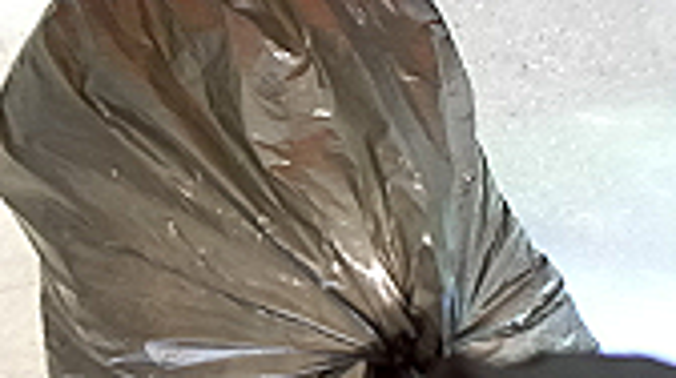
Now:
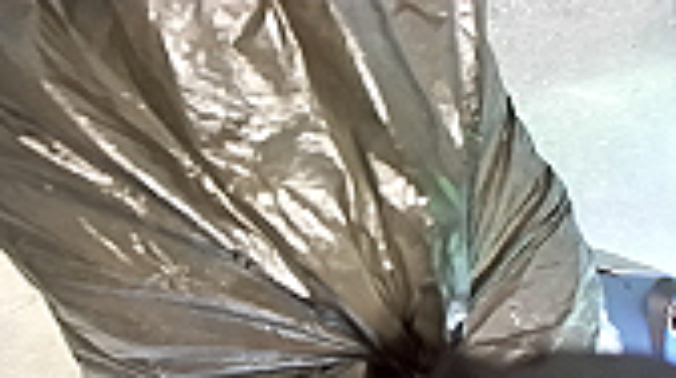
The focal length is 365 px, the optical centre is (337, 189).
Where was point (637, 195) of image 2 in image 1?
[652, 264]
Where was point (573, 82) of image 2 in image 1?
[598, 143]
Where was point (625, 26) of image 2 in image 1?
[655, 83]
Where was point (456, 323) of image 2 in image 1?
out of view
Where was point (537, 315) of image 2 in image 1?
out of view
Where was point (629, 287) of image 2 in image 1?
out of view
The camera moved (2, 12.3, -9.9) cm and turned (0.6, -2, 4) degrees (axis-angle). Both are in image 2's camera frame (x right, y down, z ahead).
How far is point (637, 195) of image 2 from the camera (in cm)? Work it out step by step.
Match in image 1: (652, 264)
Lens distortion: small
Without the rotation = (652, 264) rotated by (-0.6, 2, -4) degrees = (680, 247)
Disparity in y = 247 - 195 = 52 px
Pixels from centre = 247 - 189 = 58 px
Depth = (focal length * move down - pixels from centre * move ahead) / disparity = (365 * 12.3 - 58 * (-9.9)) / 52 = (4489.5 - (-574.2)) / 52 = 5063.7 / 52 = 97.4 cm
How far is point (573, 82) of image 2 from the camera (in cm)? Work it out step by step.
Match in image 1: (598, 143)
Lens distortion: small
Without the rotation = (598, 143) rotated by (-0.6, 2, -4) degrees = (613, 127)
Disparity in y = 127 - 82 = 45 px
Pixels from centre = 127 - 189 = -62 px
Depth = (focal length * move down - pixels from centre * move ahead) / disparity = (365 * 12.3 - (-62) * (-9.9)) / 45 = (4489.5 - 613.8) / 45 = 3875.7 / 45 = 86.1 cm
